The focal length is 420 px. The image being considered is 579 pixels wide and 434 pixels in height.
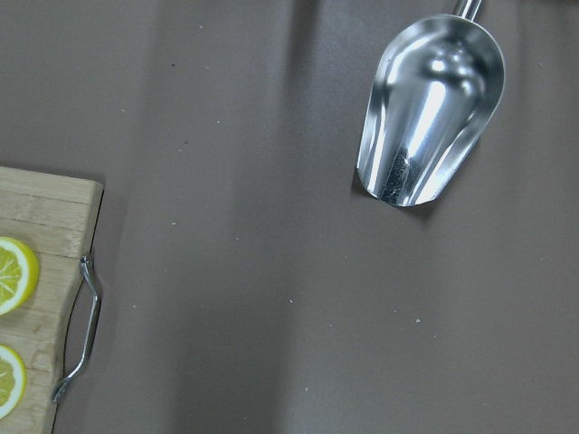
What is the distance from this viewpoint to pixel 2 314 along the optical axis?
0.33 metres

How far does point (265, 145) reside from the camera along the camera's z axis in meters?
0.36

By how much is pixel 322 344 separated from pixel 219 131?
7.96 inches

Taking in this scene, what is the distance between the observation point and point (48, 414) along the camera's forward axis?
0.33 m

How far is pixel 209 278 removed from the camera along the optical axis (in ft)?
1.15

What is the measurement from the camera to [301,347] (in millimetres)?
342

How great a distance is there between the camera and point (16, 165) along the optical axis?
1.213 ft

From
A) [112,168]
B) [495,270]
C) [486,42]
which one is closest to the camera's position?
[486,42]

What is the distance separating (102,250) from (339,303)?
206mm

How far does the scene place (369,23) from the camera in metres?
0.38

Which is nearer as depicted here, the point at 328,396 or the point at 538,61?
the point at 328,396

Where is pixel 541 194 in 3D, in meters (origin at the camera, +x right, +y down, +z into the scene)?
(0.211, -0.018, 0.352)

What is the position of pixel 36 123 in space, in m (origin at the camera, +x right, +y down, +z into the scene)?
(-0.228, -0.083, 0.375)

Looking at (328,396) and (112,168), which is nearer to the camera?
(328,396)

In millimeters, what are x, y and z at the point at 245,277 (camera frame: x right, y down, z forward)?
(-38, 52, 351)

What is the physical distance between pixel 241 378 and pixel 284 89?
248mm

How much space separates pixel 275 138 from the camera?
36.6 cm

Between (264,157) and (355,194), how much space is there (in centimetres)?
8.5

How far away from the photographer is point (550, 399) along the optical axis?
0.33 metres

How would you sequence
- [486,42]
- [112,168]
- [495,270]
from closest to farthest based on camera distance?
[486,42] → [495,270] → [112,168]

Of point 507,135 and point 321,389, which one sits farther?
point 507,135

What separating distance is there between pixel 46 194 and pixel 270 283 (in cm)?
20.0

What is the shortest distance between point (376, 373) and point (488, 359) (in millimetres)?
91
